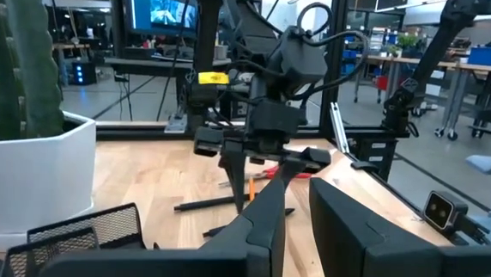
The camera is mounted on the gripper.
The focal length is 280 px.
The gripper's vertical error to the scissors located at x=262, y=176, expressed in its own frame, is 7.8 in down.
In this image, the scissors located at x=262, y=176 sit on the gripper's left.
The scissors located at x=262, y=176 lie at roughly 21.2 in from the camera.
